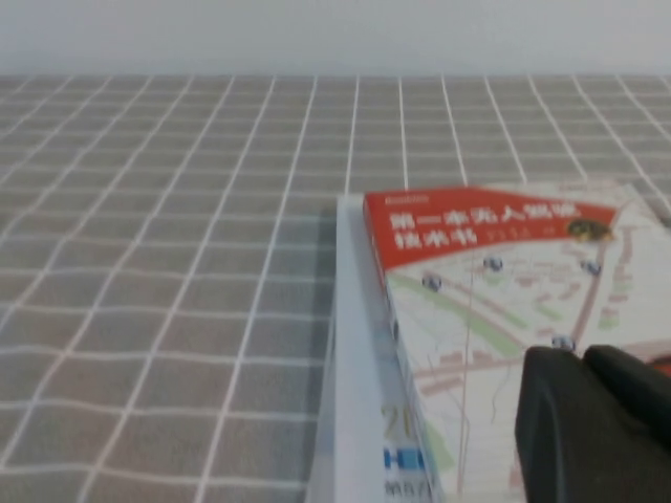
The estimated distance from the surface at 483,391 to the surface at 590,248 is 5.3 inches.
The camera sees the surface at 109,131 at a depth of 24.6 inches.
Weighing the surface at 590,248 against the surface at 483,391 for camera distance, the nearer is the surface at 483,391.
